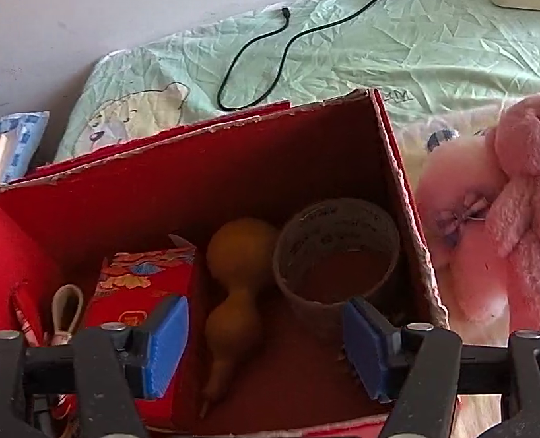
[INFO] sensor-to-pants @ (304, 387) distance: not in the image
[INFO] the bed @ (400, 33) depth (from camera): 52.4cm
